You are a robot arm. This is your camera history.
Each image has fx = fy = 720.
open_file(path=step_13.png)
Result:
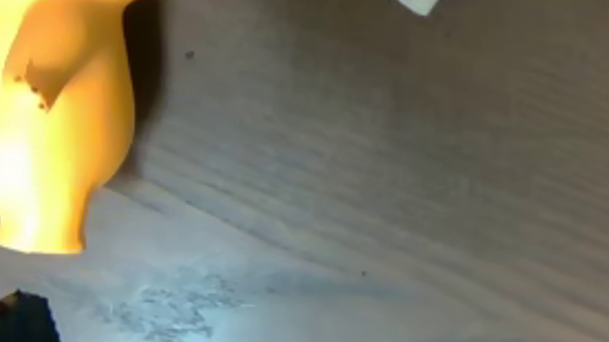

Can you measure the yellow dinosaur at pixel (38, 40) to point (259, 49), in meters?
0.091
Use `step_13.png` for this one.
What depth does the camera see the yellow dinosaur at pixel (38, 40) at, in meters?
0.204
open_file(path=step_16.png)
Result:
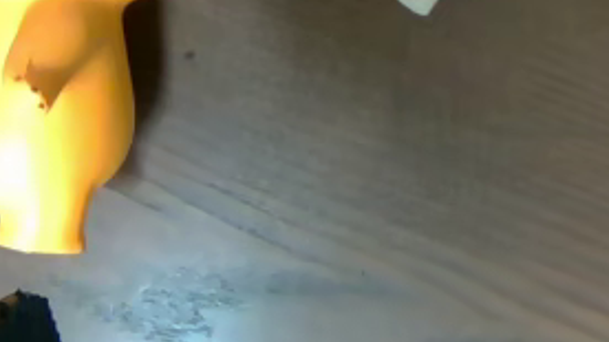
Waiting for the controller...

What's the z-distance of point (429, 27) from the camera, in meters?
0.273
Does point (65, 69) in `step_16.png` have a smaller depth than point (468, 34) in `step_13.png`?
Yes
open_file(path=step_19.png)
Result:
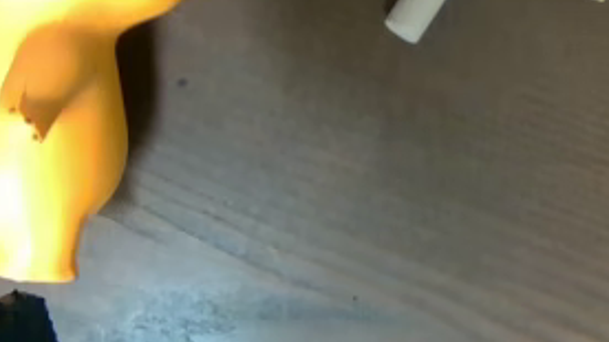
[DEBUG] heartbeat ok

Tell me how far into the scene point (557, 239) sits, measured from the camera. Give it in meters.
0.284
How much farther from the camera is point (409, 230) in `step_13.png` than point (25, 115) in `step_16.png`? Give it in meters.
0.066
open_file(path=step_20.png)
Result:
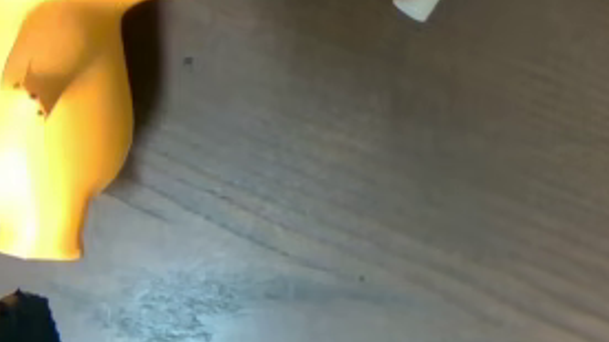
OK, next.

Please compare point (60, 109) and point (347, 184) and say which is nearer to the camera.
point (60, 109)
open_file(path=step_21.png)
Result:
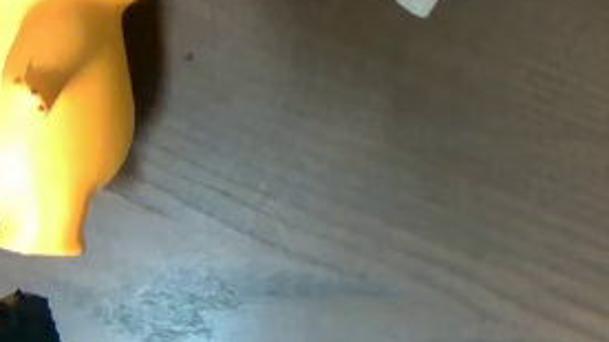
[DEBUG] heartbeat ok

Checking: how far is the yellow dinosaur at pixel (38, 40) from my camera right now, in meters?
0.204
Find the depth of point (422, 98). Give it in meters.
0.276
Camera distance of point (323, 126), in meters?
0.278
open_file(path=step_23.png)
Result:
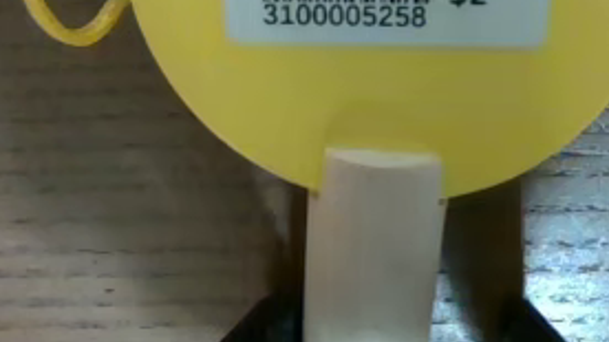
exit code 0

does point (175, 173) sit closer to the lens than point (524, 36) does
No
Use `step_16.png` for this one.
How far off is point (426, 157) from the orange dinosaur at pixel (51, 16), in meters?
0.143
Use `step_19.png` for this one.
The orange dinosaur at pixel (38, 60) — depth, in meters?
0.211
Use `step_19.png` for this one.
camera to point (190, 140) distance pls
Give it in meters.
0.282
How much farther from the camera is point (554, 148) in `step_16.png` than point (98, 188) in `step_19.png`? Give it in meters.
0.037
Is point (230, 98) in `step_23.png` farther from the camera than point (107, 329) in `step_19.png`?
No
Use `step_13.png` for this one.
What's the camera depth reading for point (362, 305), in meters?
0.285
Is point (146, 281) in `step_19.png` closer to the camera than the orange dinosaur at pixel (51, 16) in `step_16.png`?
No
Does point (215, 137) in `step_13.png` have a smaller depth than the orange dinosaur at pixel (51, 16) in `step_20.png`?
No
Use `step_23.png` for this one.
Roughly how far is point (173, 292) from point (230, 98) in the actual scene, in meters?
0.039
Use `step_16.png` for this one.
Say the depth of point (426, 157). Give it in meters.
0.278
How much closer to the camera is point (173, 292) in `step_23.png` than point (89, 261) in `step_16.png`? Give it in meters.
0.186
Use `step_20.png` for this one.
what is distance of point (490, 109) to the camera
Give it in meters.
0.277
